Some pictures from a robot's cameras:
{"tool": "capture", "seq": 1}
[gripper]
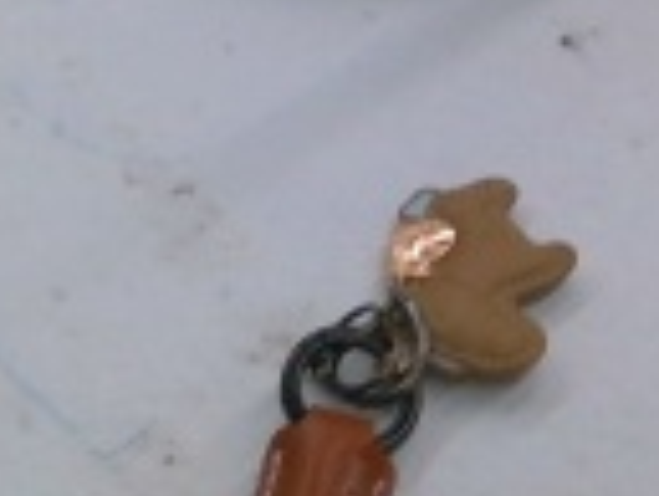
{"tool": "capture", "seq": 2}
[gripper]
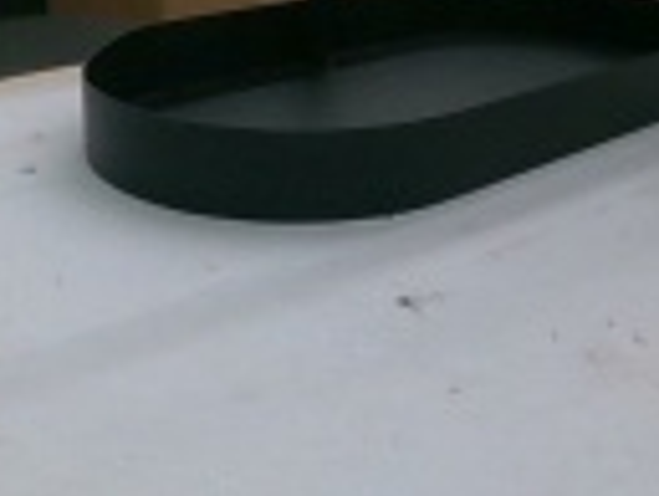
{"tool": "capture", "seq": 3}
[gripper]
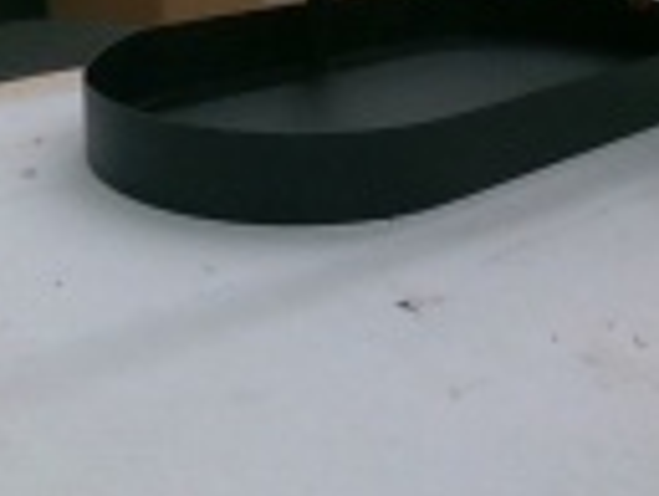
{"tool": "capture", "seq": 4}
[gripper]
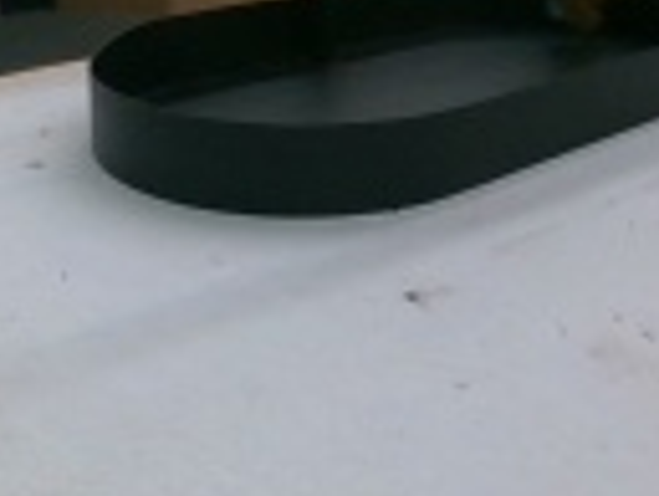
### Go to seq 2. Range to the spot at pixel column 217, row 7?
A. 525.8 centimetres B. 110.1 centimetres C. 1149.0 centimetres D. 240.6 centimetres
D

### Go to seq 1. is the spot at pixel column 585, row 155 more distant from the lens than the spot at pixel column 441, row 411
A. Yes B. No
A

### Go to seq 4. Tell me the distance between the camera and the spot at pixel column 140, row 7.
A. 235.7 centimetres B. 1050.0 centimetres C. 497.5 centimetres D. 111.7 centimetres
A

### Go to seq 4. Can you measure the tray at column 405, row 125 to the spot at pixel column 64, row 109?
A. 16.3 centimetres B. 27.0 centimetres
A

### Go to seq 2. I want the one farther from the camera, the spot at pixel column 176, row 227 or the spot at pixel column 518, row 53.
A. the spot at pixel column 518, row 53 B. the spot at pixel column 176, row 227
A

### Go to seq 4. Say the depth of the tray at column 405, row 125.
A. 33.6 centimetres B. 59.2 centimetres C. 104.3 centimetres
A

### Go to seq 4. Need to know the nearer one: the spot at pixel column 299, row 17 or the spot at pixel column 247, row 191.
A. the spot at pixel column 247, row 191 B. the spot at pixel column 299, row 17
A

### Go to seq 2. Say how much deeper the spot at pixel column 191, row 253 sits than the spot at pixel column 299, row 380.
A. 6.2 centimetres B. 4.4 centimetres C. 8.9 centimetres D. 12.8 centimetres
A

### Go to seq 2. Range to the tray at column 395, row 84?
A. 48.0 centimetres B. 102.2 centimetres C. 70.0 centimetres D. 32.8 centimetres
A

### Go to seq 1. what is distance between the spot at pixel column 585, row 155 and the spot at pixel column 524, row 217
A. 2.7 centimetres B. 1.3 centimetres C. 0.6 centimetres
A

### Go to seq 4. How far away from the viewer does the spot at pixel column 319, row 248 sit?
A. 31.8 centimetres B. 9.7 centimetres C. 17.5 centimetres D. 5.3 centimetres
A

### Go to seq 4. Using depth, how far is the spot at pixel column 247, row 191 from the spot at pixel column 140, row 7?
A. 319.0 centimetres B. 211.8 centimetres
B

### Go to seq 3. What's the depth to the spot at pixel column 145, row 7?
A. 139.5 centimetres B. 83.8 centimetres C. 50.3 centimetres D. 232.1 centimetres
D

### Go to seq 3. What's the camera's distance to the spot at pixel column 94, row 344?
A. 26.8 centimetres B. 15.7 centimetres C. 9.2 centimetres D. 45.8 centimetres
A

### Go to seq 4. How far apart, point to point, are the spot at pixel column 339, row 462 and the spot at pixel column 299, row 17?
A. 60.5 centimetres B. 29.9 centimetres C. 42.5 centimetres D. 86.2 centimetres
B

